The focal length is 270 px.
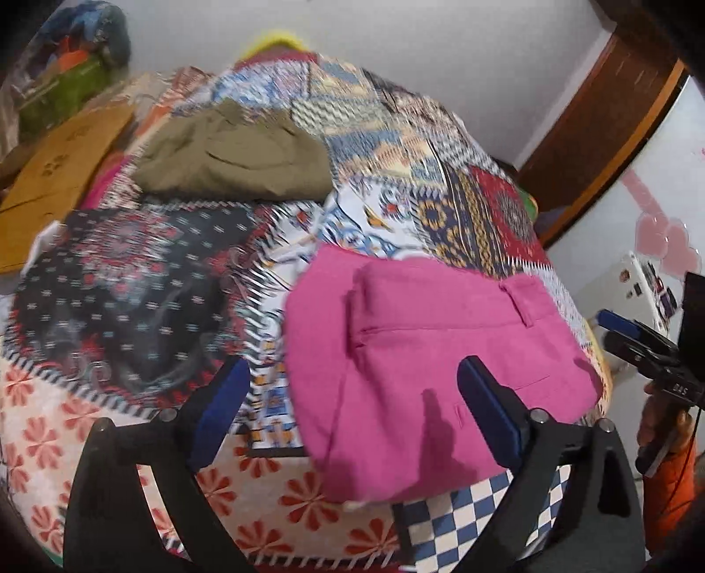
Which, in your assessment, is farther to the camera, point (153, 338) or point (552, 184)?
point (552, 184)

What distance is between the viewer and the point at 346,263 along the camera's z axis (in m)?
0.216

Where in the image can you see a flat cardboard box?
(57,176)

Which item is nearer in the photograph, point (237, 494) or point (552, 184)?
point (237, 494)

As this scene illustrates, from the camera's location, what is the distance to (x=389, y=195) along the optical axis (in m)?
0.329

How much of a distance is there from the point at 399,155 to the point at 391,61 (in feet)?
4.634

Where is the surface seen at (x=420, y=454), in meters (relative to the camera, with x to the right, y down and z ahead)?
(0.035, 0.089, 0.118)

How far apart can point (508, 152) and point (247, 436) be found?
2648 millimetres

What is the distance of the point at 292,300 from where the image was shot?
0.186 m

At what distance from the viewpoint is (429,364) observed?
0.150 m

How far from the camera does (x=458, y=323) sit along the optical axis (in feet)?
0.572

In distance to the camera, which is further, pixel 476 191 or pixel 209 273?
pixel 476 191

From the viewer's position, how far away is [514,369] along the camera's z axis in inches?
6.56

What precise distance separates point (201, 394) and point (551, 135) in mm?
2600

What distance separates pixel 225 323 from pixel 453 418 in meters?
0.182

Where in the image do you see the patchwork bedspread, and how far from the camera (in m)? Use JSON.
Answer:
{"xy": [132, 273], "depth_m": 0.167}

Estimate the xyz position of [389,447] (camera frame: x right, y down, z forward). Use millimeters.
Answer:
(19, 85, 122)

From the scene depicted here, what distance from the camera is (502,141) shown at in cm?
182.7

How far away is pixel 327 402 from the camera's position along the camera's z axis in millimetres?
144
